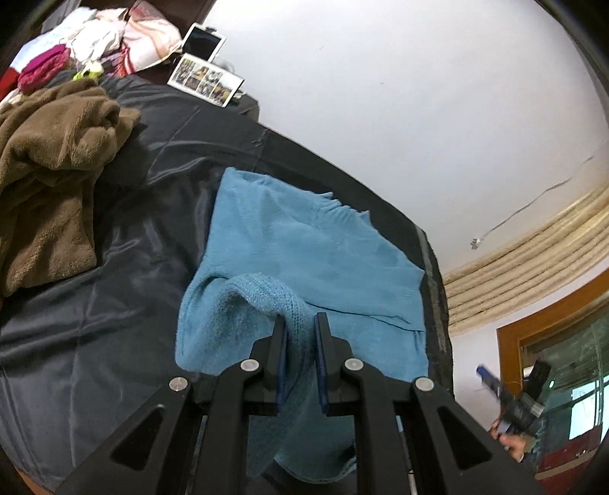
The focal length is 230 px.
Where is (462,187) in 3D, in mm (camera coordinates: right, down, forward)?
(730, -321, 823)

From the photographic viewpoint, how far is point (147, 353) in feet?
0.585

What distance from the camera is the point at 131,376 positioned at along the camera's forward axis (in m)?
0.158

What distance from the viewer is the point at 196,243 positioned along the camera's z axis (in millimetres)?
259

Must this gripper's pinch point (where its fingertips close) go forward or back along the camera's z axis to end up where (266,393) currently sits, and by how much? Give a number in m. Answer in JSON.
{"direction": "back", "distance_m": 0.063}

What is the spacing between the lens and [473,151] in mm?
692

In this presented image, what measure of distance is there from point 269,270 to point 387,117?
0.834m

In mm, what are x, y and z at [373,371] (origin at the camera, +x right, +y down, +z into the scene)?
(26, 39, 72)

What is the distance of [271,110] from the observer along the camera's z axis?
86.3 centimetres

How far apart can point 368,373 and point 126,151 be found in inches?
14.64

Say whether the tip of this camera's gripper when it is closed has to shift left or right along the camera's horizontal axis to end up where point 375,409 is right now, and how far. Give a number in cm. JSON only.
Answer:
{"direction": "right", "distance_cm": 2.2}

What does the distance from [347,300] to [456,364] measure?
107.0 centimetres

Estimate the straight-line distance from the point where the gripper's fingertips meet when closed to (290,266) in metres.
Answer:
0.165

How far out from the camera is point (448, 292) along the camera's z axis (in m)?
1.093

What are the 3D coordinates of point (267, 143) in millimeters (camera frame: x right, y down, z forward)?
(-62, -229, 419)

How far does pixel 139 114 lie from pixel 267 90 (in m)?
0.733

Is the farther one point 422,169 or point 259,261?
point 422,169

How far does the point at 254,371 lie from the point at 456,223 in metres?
1.199

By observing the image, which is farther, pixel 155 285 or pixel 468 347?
pixel 468 347

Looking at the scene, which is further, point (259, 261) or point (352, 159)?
point (352, 159)

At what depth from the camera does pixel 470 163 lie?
0.733 meters

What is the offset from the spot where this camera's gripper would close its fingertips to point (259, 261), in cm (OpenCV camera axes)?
(-4.6, -3.3, 14.0)

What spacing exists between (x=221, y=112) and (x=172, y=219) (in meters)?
0.285

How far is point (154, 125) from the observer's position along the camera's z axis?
0.284 m

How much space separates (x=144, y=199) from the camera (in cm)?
23.6

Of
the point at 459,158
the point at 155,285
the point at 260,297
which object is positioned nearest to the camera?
the point at 260,297

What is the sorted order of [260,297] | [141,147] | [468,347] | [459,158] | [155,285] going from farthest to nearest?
[468,347], [459,158], [141,147], [155,285], [260,297]
